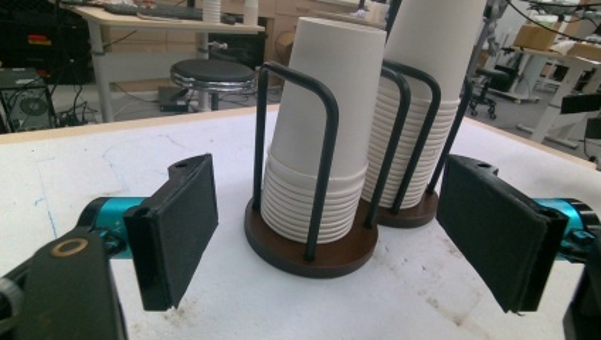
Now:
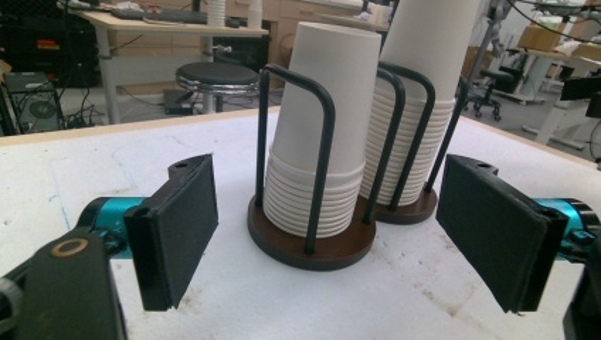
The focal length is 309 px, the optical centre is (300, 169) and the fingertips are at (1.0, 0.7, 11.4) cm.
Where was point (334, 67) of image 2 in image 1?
[336, 65]
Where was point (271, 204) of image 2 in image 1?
[269, 208]
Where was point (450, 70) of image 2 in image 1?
[455, 69]
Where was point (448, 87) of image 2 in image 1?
[453, 86]
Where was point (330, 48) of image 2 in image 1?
[333, 45]
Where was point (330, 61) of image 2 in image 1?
[333, 58]
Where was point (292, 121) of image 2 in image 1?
[292, 120]
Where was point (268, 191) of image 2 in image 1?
[266, 195]
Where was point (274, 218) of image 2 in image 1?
[272, 223]
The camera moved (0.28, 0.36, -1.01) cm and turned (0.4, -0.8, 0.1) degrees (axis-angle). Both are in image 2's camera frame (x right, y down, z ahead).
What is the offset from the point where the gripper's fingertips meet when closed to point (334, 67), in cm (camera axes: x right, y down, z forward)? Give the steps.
Same point in image 1: (336, 65)
Lens distortion: small
Corrected for the turn = (336, 65) rotated by (-0.4, 0.8, -0.1) degrees = (340, 67)
Parallax in x = 340 - 334 = 6 px, too small to triangulate
Depth ≈ 18.2 cm
Right of the camera = (x - centre x) × depth / focal length = (334 - 300) × 18.2 / 309 = 2.0 cm
Down from the camera = (y - centre y) × depth / focal length = (67 - 169) × 18.2 / 309 = -6.0 cm
Offset = (right, down, depth) - fingertips = (2.0, -6.0, 18.2) - (1.0, 0.7, 11.4) = (1.0, -6.7, 6.8) cm
Would the fingertips close on that exact spot? no
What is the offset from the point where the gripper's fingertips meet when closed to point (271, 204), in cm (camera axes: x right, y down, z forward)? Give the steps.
Same point in image 1: (269, 208)
Lens distortion: small
Corrected for the turn = (269, 208) rotated by (-0.4, 0.8, -0.1) degrees = (273, 210)
Parallax in y = 210 - 204 = 6 px, too small to triangulate
Depth ≈ 23.6 cm
Right of the camera = (x - centre x) × depth / focal length = (271 - 300) × 23.6 / 309 = -2.2 cm
Down from the camera = (y - centre y) × depth / focal length = (204 - 169) × 23.6 / 309 = 2.7 cm
Offset = (right, down, depth) - fingertips = (-2.2, 2.7, 23.6) - (1.0, 0.7, 11.4) = (-3.2, 2.0, 12.2) cm
Would the fingertips close on that exact spot? no
